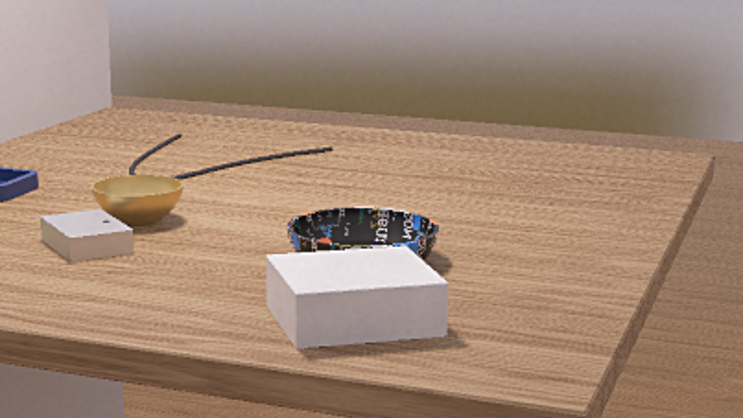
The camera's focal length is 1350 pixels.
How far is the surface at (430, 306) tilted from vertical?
0 degrees
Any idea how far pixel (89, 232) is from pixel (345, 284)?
30.6 cm
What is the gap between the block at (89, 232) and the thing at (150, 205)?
0.8 cm
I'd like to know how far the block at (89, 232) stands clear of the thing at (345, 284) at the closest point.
19.3 cm
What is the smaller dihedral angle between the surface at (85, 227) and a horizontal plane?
2 degrees
